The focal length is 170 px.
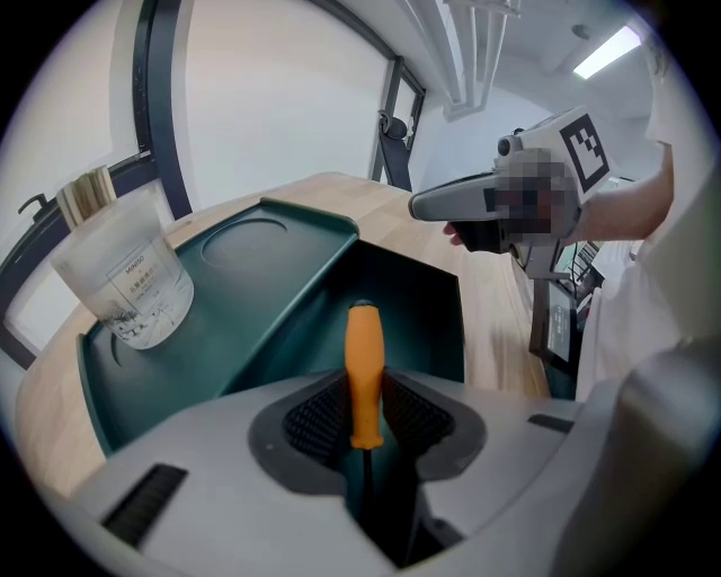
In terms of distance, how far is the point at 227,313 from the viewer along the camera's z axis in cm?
8.3

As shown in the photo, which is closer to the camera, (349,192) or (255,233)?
(255,233)

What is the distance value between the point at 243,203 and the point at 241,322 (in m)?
0.415

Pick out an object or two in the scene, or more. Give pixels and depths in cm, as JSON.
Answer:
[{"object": "orange screwdriver", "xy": [363, 366], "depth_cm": 10.5}, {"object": "open drawer", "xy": [423, 310], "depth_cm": 18.8}]

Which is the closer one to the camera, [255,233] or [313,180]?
[255,233]

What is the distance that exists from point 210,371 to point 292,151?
1.054 m

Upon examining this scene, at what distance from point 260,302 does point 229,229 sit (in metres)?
0.108

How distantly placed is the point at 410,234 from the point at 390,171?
70.4 cm

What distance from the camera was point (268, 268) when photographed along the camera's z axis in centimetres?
11.3

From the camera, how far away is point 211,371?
0.200 feet

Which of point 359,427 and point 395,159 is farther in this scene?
point 395,159

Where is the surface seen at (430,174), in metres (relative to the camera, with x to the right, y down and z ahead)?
(0.934, -1.499, 1.873)

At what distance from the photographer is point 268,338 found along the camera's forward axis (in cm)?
8.2

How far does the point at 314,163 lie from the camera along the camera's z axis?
901mm

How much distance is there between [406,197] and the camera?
0.517 metres

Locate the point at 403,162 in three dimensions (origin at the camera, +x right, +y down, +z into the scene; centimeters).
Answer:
(29.0, -81.8, 93.6)

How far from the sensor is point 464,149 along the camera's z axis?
148.5 centimetres

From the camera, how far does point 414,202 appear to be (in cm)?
13.6
